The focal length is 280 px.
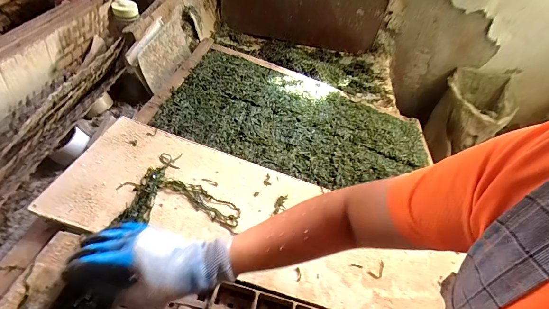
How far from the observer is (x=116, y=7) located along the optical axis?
2.493ft

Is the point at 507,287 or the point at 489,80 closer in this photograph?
the point at 507,287

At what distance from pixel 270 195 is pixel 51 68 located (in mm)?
561

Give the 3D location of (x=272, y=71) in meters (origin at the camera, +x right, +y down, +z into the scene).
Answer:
(-0.005, -0.261, 0.884)

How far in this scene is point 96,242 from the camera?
1.121ft

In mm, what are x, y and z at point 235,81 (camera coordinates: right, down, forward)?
(-109, -203, 778)

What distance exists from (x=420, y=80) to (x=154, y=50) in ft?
4.509

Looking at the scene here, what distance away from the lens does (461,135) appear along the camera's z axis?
143.7 centimetres

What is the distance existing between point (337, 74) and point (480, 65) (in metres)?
0.821

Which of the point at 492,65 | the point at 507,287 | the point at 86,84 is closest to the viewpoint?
the point at 507,287

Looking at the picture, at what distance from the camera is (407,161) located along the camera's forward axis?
2.590 feet

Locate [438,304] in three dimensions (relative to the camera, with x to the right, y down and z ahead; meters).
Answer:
(0.287, 0.261, 0.489)

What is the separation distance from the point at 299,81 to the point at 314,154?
31.0 centimetres

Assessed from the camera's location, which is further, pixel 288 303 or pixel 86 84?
pixel 86 84

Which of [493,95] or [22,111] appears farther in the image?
[493,95]

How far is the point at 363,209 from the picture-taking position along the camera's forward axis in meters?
0.341

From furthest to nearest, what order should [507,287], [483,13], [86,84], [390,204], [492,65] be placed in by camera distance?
1. [492,65]
2. [483,13]
3. [86,84]
4. [390,204]
5. [507,287]

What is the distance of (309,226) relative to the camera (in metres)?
0.351

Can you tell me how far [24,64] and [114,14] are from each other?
0.317 metres

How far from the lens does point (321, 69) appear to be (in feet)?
3.637

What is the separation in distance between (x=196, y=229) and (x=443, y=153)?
153.5cm

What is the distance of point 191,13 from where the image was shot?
1.021 metres

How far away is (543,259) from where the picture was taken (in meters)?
0.177
